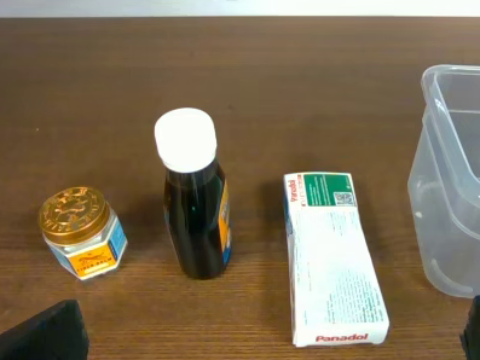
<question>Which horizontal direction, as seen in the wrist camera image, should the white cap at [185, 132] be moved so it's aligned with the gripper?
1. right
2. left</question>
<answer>1.</answer>
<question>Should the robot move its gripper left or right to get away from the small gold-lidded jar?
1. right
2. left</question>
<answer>1.</answer>
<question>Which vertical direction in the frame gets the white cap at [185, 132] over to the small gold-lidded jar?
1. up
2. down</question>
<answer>2.</answer>
